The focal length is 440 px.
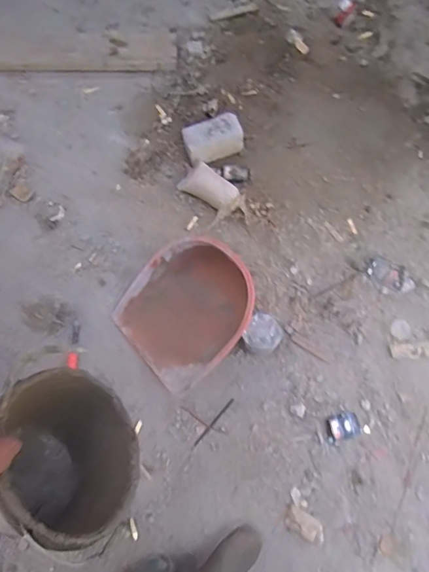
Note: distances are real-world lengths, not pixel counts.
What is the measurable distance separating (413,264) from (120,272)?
3.253 ft

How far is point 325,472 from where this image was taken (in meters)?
1.27

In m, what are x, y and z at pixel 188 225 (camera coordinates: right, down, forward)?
(-0.091, -0.212, 1.549)

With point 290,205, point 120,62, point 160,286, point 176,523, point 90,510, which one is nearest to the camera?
point 90,510

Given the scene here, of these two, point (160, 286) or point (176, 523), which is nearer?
point (176, 523)

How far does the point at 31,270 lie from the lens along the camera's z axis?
1459 mm

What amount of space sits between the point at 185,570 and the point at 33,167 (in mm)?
1375

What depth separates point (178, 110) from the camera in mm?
1724

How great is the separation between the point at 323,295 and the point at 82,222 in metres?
0.86

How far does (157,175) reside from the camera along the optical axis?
1629 millimetres

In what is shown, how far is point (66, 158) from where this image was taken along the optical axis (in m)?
1.63

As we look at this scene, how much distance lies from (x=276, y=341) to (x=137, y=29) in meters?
1.49

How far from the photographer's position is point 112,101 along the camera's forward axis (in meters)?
1.74

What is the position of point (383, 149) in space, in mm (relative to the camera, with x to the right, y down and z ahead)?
(620, -500, 1621)

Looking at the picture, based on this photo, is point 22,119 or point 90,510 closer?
point 90,510

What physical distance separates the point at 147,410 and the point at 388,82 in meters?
1.57

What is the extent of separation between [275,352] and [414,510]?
0.58m

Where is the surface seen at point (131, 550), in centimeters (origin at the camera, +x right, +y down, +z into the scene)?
(-22.8, 72.2, 120.9)

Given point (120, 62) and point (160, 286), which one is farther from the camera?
point (120, 62)

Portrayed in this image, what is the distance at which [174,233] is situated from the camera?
5.055 feet

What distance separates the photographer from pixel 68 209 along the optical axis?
1.56 m

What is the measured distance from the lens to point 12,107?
1.73 meters

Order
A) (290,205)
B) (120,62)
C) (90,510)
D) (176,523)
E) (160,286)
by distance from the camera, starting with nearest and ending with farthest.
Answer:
(90,510)
(176,523)
(160,286)
(290,205)
(120,62)
